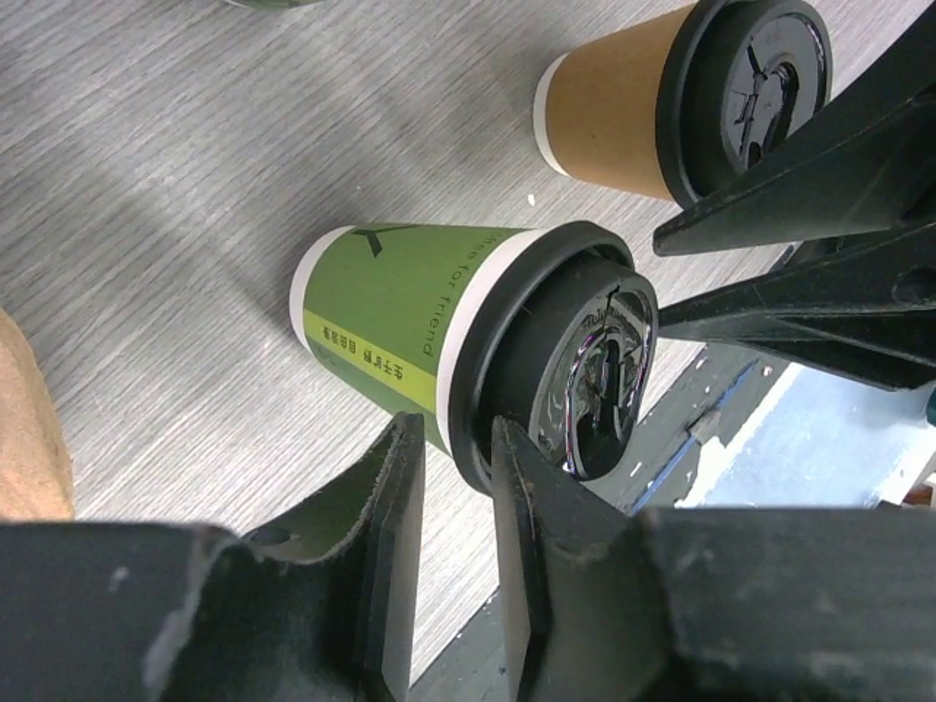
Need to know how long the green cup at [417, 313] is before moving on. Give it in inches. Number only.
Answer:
4.7
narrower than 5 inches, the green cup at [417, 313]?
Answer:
yes
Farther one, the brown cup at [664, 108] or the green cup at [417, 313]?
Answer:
brown cup
